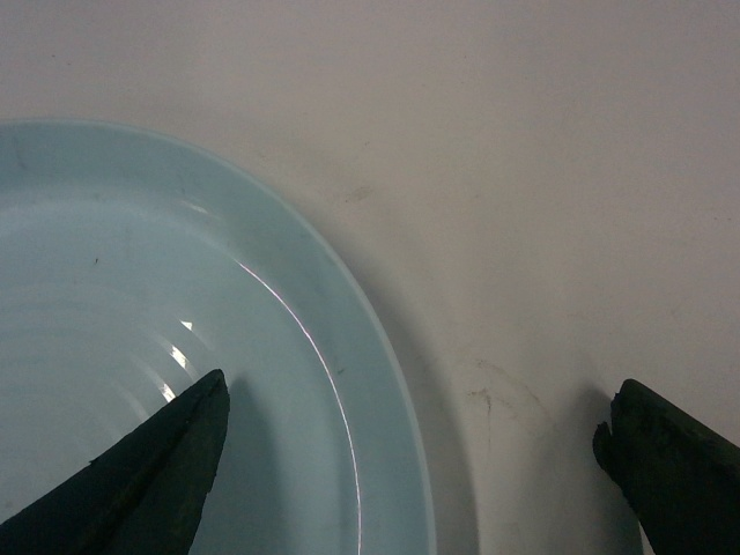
Say whether the blue tray at column 152, row 348 is less than 11 cm from the pincer tips. Answer yes or no.

yes

